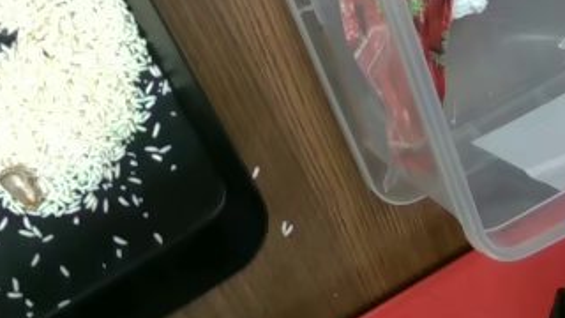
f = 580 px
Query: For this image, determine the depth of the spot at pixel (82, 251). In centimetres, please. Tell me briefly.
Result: The camera sees the spot at pixel (82, 251) at a depth of 27.2 centimetres.
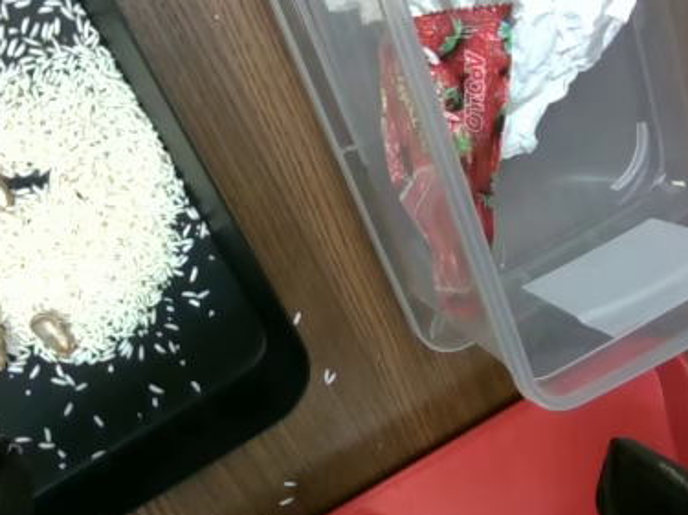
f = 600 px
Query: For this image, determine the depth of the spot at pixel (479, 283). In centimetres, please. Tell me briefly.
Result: The camera sees the spot at pixel (479, 283) at a depth of 19.9 centimetres.
